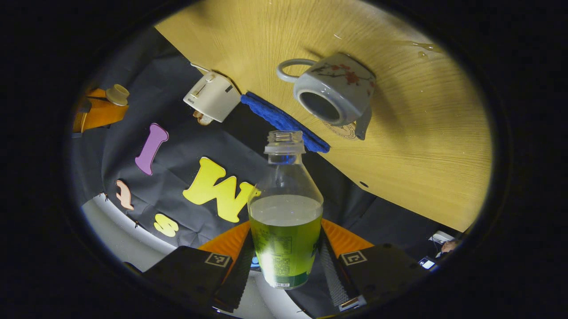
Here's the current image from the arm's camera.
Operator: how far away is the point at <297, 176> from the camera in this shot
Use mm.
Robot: The point at <297, 176> sits about 101mm away.
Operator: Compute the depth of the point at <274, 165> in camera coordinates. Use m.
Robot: I'd say 0.103m.
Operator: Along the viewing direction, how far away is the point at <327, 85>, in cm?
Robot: About 8.7cm from the camera.
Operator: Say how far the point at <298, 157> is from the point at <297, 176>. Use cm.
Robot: 1.6cm
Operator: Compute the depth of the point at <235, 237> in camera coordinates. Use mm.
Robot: 95mm.
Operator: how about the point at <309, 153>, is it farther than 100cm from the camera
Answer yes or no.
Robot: no
